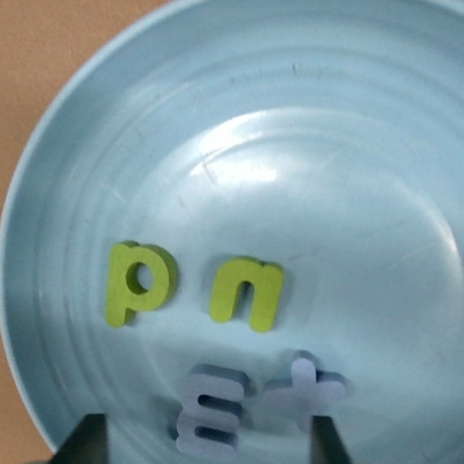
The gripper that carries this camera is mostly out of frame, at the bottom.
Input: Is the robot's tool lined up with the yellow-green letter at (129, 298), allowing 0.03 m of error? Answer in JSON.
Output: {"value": false}
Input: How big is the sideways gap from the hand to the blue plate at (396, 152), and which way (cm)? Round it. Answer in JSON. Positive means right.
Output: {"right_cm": 6}
